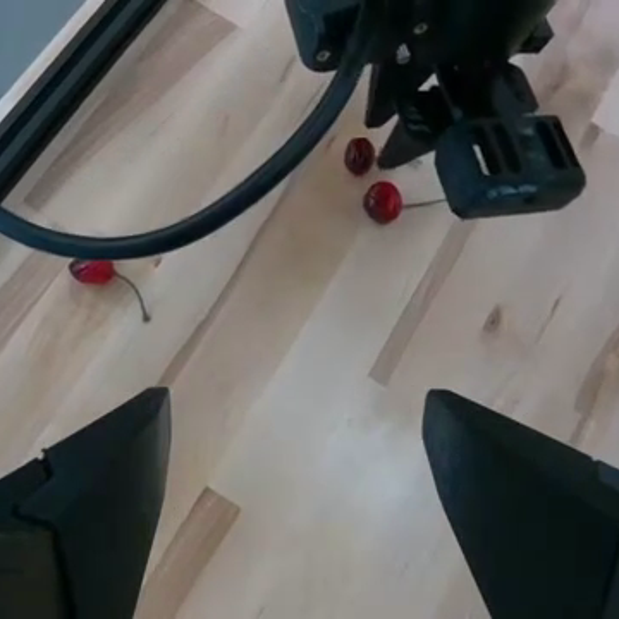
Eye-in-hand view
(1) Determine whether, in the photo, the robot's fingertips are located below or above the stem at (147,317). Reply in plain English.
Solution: In the photo, the robot's fingertips are below the stem at (147,317).
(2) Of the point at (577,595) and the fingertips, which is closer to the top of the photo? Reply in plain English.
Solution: The fingertips are nearer the top of the photo than the point at (577,595).
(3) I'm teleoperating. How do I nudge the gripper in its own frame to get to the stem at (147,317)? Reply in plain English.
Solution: The fingertips will meet the stem at (147,317) after a gripper-frame move of 68 mm to the left, 52 mm down and 195 mm forward.
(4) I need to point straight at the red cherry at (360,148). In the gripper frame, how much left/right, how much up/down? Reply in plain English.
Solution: To center the red cherry at (360,148) on the tool axis, the gripper moves 55 mm to the right and 36 mm up.
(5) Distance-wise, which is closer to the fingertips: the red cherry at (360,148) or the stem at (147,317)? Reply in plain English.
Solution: Comparing distances from the fingertips to the red cherry at (360,148) and to the stem at (147,317), the shorter one belongs to the stem.
